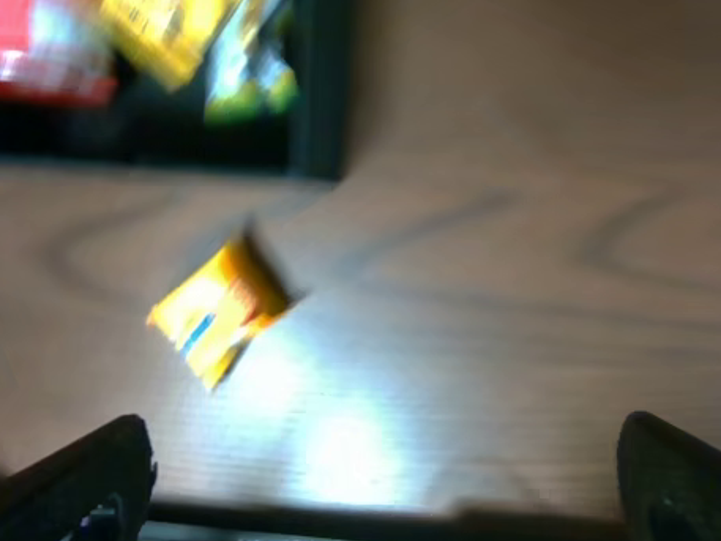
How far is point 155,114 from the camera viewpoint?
30.3 centimetres

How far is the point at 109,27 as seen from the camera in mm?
266

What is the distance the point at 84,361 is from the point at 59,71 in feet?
0.595

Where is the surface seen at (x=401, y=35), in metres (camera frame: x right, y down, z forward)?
(0.023, -0.129, 0.278)

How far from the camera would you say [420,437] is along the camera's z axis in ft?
1.009

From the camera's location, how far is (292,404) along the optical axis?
318 millimetres

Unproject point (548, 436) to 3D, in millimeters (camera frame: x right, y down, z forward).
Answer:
(110, 97, 295)

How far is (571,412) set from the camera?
0.954 feet

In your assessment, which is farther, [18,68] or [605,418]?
[605,418]

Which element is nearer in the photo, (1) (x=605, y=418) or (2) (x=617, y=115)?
(2) (x=617, y=115)

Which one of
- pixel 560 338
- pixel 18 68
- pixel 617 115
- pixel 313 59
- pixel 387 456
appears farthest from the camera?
pixel 387 456

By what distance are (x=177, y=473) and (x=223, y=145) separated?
212mm

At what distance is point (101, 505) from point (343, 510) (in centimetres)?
26.8

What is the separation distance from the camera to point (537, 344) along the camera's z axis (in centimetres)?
28.9

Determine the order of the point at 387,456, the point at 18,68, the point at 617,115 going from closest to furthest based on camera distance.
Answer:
the point at 18,68 → the point at 617,115 → the point at 387,456

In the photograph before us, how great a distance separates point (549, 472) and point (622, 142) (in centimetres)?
19.2

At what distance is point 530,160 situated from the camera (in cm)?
27.6

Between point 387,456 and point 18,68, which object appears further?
point 387,456

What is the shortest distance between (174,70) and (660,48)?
9.80 inches

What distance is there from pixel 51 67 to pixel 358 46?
6.03 inches

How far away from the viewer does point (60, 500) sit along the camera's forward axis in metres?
0.070

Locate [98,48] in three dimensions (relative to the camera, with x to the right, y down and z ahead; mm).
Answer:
(-132, -112, 260)

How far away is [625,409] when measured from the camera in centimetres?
28.6
